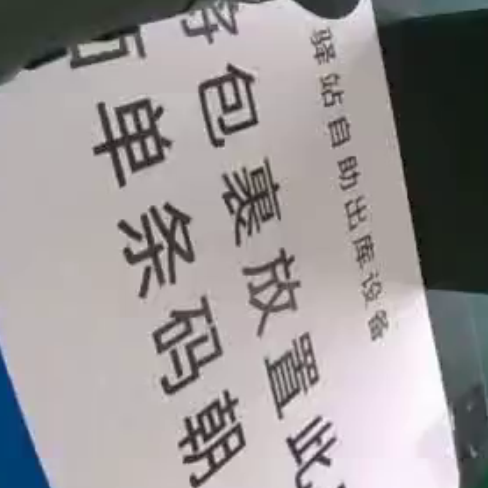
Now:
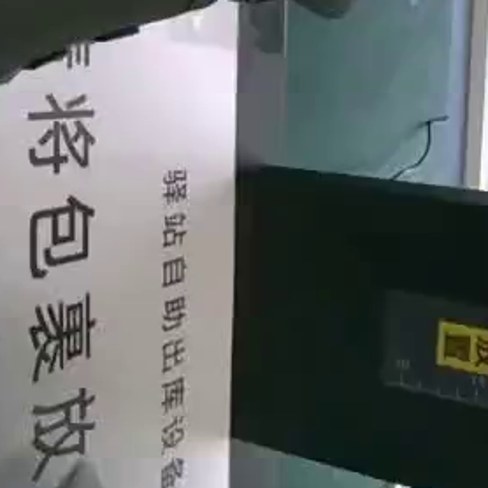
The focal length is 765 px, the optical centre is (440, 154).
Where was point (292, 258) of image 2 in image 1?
[450, 102]
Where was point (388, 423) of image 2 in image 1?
out of view
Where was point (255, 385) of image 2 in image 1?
[438, 234]
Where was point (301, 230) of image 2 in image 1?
[454, 72]
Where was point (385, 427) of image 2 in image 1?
out of view
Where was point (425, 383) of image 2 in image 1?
out of view
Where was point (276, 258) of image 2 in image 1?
[434, 106]
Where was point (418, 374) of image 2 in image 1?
out of view
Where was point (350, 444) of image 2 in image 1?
out of view
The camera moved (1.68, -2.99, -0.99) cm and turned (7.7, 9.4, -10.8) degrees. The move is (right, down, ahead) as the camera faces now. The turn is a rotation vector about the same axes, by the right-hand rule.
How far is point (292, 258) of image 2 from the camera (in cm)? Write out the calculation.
In image 1: (450, 102)
Lens distortion: small
Without the rotation = (450, 102) rotated by (-7.7, -9.4, 10.8) degrees = (324, 195)
Shift in y = 195 - 258 = -63 px
Pixels from centre = 195 - 154 = 41 px
Depth = (focal length * move down - pixels from centre * move ahead) / shift = (765 * (-2.99) - 41 * (-0.99)) / (-63) = (-2287.35 - (-40.59)) / (-63) = -2246.76 / (-63) = 35.7 cm
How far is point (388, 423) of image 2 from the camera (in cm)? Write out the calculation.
In image 1: out of view, so can't triangulate
Depth ≈ 34.1 cm
